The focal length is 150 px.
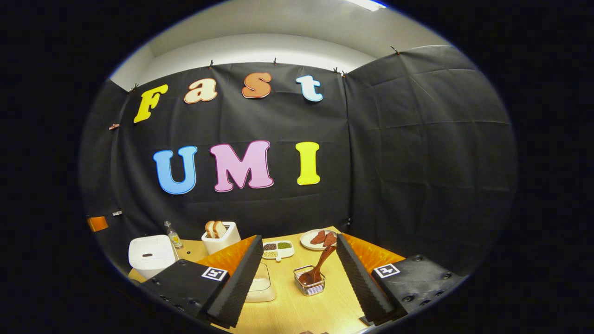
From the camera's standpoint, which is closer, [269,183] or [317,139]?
[269,183]

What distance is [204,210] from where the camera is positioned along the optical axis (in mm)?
736

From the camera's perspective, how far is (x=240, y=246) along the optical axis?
111 millimetres

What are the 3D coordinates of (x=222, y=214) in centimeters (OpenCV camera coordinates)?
(-45.3, 29.1, 77.8)

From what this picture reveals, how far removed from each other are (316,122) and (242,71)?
0.72 m

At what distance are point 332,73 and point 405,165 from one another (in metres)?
1.14

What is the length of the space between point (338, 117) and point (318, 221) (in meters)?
0.91

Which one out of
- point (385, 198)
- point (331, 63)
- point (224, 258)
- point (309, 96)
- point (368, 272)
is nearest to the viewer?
point (368, 272)

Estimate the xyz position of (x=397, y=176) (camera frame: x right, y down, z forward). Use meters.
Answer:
(0.617, 0.035, 0.773)

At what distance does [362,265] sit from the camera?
0.250 ft

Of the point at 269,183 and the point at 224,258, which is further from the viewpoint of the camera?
the point at 269,183

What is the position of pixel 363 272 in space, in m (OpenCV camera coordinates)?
(0.042, 0.074, 0.067)

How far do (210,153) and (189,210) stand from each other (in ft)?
1.40

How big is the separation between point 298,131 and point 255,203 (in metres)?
0.59

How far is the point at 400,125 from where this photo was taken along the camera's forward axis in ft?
2.40

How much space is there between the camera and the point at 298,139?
947mm

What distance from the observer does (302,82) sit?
984 mm

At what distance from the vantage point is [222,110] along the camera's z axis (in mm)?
758

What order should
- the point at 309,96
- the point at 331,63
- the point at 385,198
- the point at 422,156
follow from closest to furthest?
the point at 422,156, the point at 385,198, the point at 309,96, the point at 331,63

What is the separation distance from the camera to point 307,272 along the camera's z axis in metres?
0.34

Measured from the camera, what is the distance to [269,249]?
618mm

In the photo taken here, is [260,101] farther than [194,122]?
Yes

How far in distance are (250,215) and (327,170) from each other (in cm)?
61.4
